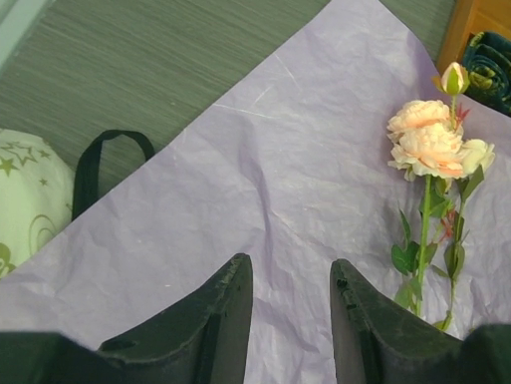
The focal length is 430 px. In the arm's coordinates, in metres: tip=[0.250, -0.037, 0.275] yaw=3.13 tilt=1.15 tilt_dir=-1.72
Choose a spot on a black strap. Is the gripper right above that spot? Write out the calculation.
Black strap: pixel (86, 184)
Going straight down, the gripper lands at: (208, 306)
Error right in the image ≈ -0.105 m
Error up in the image ≈ 0.093 m
Image right, in the arm's axes = (cos(yaw), sin(yaw)) = (cos(3.13), sin(3.13)) = (-1.000, 0.012)
Image up, in the arm's axes = (-sin(yaw), cos(yaw)) = (-0.012, -1.000)
Move = error right × image right + error up × image up = -0.105 × (-1.000, 0.012) + 0.093 × (-0.012, -1.000) = (0.104, -0.094) m
Target = tip + move = (0.250, -0.037) + (0.104, -0.094) = (0.354, -0.131) m
Distance to move = √(0.104² + (-0.094)²) = 0.140 m
Lined up (within 0.02 m)? 0.140 ≥ 0.02, so no
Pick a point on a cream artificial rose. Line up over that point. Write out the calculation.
Cream artificial rose: pixel (420, 114)
Going straight down, the gripper lands at: (208, 306)
Error right in the image ≈ 0.192 m
Error up in the image ≈ 0.185 m
Image right, in the arm's axes = (cos(yaw), sin(yaw)) = (cos(3.13), sin(3.13)) = (-1.000, 0.012)
Image up, in the arm's axes = (-sin(yaw), cos(yaw)) = (-0.012, -1.000)
Move = error right × image right + error up × image up = 0.192 × (-1.000, 0.012) + 0.185 × (-0.012, -1.000) = (-0.194, -0.183) m
Target = tip + move = (0.250, -0.037) + (-0.194, -0.183) = (0.056, -0.220) m
Distance to move = √((-0.194)² + (-0.183)²) = 0.267 m
Lined up before the move (within 0.02 m)? 0.267 ≥ 0.02, so no
